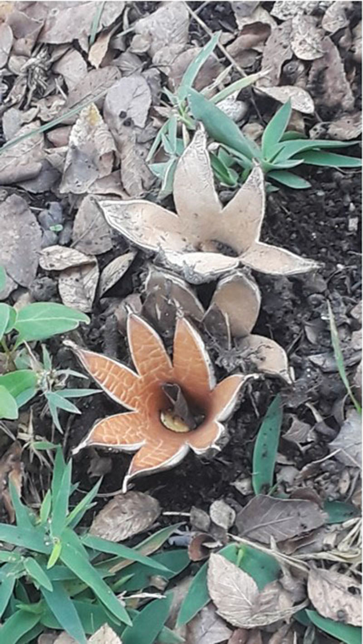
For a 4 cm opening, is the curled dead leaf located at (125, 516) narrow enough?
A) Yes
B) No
A) Yes
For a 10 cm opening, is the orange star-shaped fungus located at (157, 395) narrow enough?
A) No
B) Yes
B) Yes
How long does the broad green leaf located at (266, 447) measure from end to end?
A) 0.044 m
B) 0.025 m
A) 0.044 m
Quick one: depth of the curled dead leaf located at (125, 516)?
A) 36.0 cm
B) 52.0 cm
B) 52.0 cm
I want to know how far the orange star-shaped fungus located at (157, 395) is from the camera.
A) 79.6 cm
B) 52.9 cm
B) 52.9 cm
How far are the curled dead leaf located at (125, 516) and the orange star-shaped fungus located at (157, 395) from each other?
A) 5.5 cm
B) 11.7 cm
A) 5.5 cm
